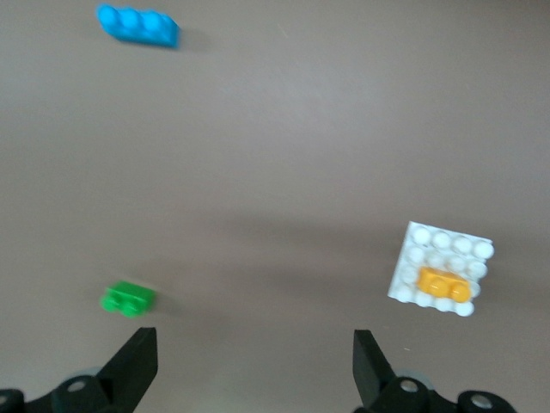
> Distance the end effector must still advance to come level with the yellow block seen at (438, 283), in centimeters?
The yellow block seen at (438, 283): 31.1 centimeters.
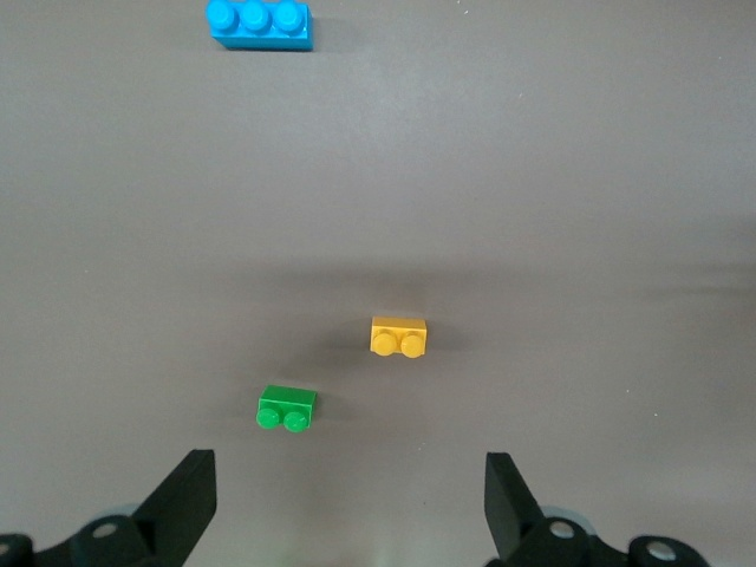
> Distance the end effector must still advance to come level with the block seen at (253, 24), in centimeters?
The block seen at (253, 24): 29.3 centimeters.
